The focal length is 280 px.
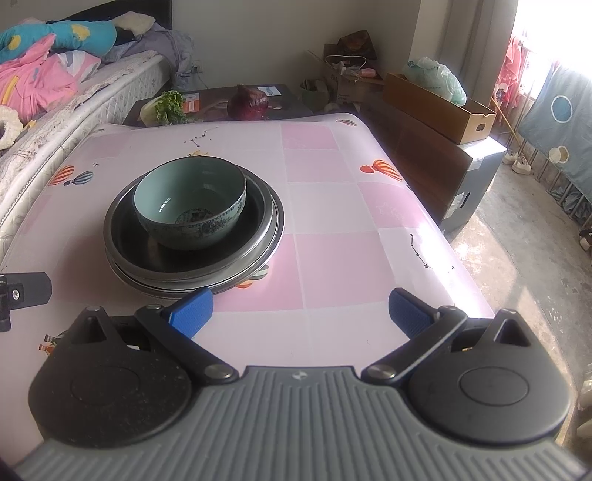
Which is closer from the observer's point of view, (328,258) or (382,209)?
(328,258)

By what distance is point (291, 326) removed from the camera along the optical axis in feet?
0.78

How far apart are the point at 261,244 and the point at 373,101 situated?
3.263 ft

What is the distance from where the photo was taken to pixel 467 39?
0.98m

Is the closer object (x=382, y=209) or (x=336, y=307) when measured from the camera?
(x=336, y=307)

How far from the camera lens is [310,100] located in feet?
5.13

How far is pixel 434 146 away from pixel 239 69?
1.40m

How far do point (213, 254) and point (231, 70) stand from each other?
1780 mm

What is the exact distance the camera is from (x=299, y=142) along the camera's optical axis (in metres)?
0.48

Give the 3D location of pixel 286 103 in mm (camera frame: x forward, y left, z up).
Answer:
(760, 37, 360)

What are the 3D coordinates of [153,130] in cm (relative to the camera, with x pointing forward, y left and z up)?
(48.5, 29.7, 19.5)

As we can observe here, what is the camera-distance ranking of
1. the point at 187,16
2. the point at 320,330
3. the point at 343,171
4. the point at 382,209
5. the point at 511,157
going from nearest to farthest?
the point at 320,330 → the point at 382,209 → the point at 343,171 → the point at 187,16 → the point at 511,157

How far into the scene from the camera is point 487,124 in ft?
2.64

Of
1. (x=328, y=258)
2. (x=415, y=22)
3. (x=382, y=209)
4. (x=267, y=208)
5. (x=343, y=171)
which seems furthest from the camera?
(x=415, y=22)

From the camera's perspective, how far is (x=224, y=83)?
1671 millimetres

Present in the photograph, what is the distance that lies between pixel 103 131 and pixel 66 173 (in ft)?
0.64

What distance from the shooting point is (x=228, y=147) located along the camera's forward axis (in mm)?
447

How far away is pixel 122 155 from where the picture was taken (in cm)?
41.7

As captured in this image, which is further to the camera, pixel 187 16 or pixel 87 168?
pixel 187 16

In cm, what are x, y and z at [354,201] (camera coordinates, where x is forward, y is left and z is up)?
(37.0, -7.4, 3.3)

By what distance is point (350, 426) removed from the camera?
41mm

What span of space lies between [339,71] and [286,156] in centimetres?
129.0

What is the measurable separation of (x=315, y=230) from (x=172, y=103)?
0.49 metres
